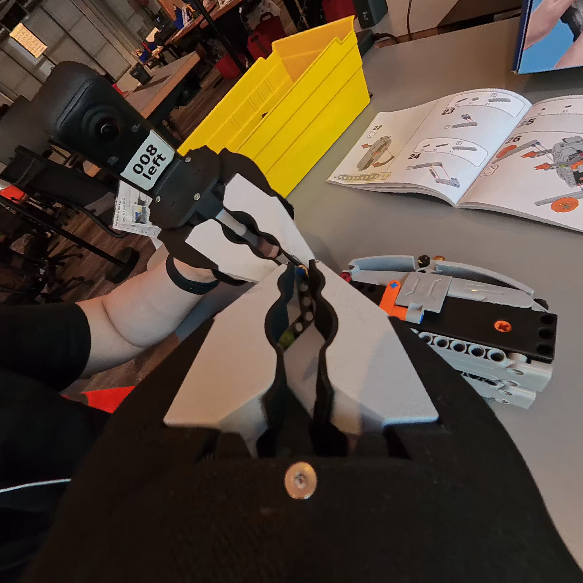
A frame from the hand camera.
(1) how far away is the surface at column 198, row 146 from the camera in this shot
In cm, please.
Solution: 49.2
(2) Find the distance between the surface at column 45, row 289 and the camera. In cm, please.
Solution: 358.0
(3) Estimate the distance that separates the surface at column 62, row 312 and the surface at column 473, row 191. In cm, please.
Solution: 48.8
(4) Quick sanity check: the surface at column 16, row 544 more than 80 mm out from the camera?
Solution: Yes.
